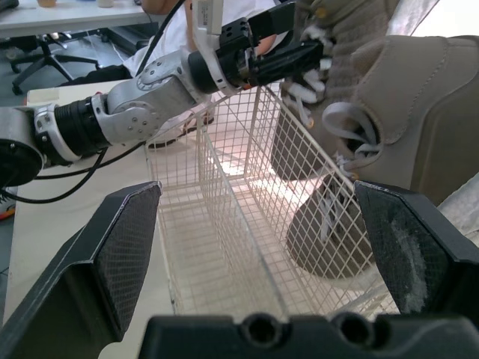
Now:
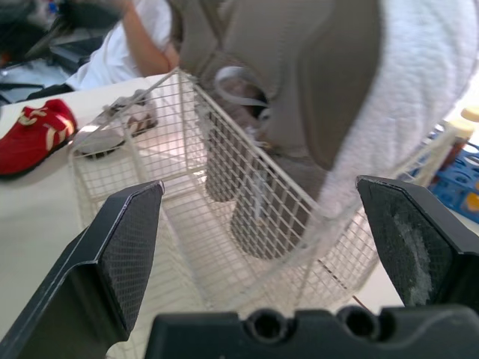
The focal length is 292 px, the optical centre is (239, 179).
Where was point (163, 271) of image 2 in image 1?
[216, 271]
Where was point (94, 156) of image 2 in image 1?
[155, 147]
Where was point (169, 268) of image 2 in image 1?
[222, 268]
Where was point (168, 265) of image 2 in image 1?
[221, 265]
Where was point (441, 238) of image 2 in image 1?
on the gripper
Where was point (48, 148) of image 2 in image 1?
hidden
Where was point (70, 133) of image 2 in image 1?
hidden
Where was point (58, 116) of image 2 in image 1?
hidden
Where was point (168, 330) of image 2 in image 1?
on the gripper
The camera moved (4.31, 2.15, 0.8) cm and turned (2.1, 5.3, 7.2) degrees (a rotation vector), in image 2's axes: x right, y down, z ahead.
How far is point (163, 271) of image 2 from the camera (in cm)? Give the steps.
In image 1: (216, 271)
Lens distortion: small
With the camera's turn undone = (216, 271) rotated by (-2.1, -5.3, -7.2) degrees = (201, 288)
Shift in x = 201 - 163 = 38 px
Pixels from centre = 201 - 239 = -38 px
Depth = (focal length * move right - pixels from centre * move ahead) / shift = (292 * 4.31 - (-38) * 0.8) / 38 = (1258.52 - (-30.4)) / 38 = 1288.92 / 38 = 33.9 cm
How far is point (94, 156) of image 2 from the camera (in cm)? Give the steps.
In image 1: (155, 147)
Lens distortion: small
With the camera's turn undone = (155, 147) rotated by (-2.1, -5.3, -7.2) degrees = (122, 170)
Shift in x = 122 - 94 = 28 px
Pixels from centre = 122 - 239 = -117 px
Depth = (focal length * move right - pixels from centre * move ahead) / shift = (292 * 4.31 - (-117) * 0.8) / 28 = (1258.52 - (-93.6)) / 28 = 1352.12 / 28 = 48.3 cm
